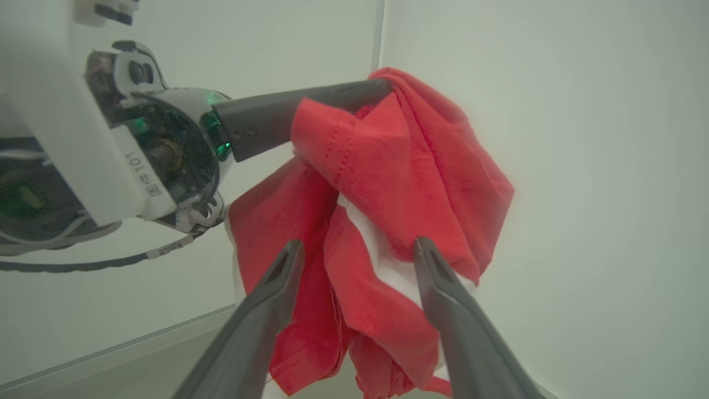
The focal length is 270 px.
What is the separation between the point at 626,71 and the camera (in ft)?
1.36

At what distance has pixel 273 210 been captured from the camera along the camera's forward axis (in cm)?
12.9

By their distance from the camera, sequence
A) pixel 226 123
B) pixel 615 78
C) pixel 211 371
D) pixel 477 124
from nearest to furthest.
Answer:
1. pixel 211 371
2. pixel 226 123
3. pixel 615 78
4. pixel 477 124

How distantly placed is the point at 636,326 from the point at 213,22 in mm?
954

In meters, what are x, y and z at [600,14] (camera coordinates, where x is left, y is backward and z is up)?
(-0.407, -0.424, 0.339)

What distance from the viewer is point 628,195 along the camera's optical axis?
44.4 cm

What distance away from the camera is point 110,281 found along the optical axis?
0.52 m

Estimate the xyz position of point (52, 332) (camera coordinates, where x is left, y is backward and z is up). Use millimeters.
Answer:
(552, -474, -205)

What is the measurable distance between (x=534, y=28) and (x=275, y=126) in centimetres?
63.0

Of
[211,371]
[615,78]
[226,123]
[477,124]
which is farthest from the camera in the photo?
[477,124]

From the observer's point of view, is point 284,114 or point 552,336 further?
point 552,336

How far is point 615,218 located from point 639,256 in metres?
0.07

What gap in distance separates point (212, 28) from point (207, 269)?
0.50 m

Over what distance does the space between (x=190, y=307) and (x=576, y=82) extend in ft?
3.01

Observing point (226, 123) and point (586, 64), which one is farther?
point (586, 64)

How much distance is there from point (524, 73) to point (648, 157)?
260mm

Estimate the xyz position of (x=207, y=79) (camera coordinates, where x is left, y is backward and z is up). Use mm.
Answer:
(284, -529, 275)

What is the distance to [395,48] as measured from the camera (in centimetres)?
75.5

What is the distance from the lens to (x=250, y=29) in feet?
1.80

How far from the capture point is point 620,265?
0.47 m

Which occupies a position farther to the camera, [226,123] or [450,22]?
[450,22]

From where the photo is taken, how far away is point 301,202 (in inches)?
4.99

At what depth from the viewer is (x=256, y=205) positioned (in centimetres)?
13.1
